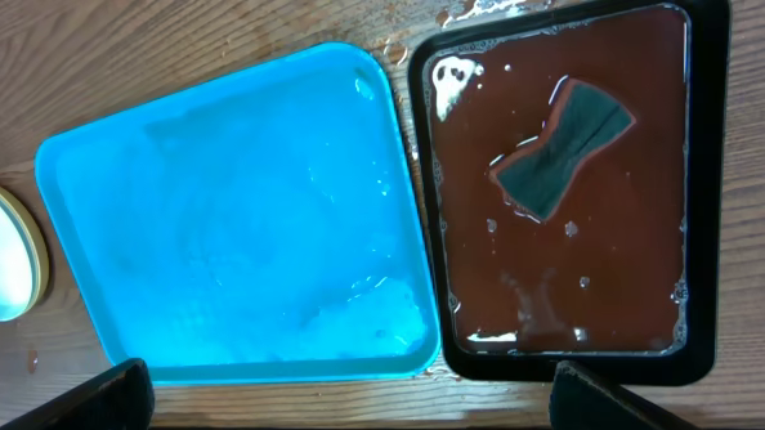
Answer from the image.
**Horizontal alignment with the tray at (237, 220) requires moving which way, left or right?**
left

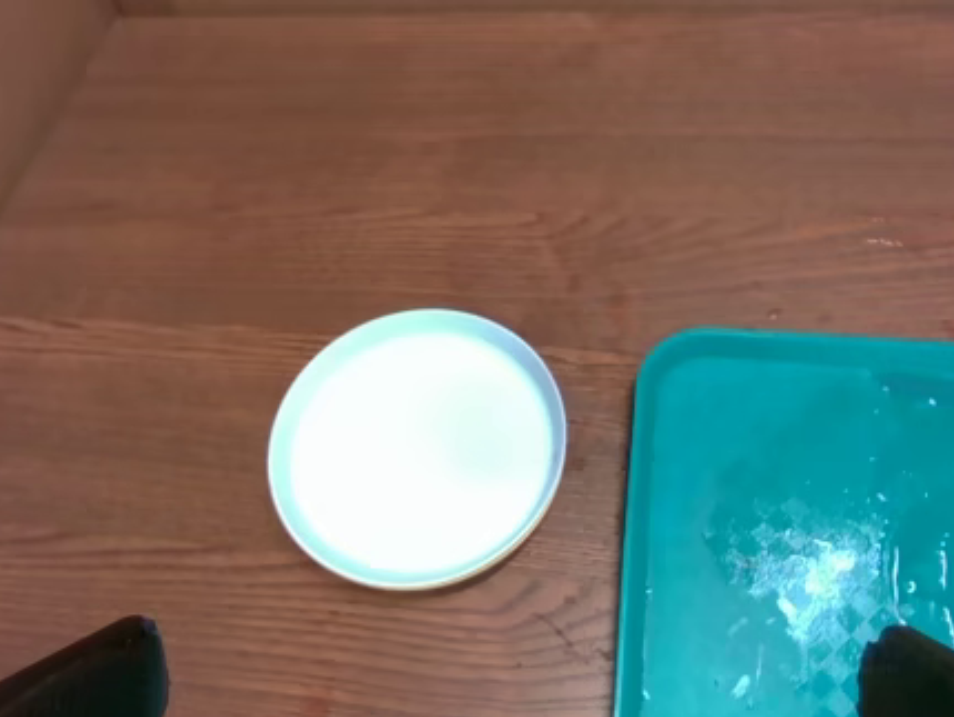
**Horizontal alignment with the top plate at (420, 445) requires moving which way, left or right?**
left

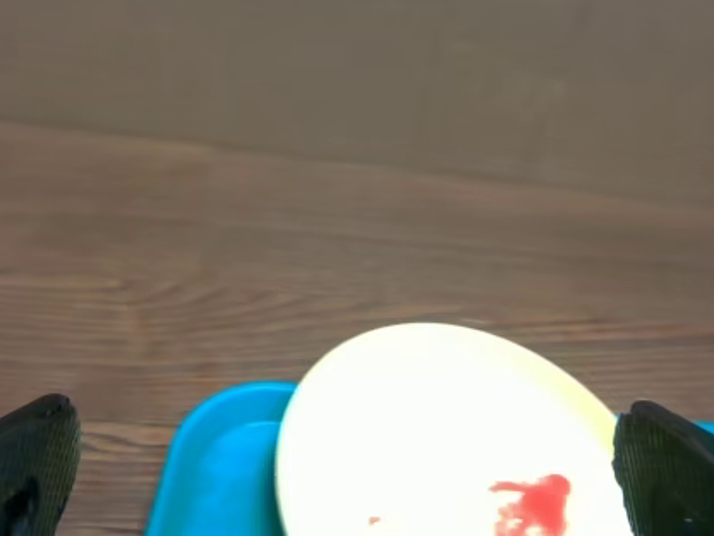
**Horizontal alignment with the back plate at (450, 433) requires moving which way, left or right?**
right

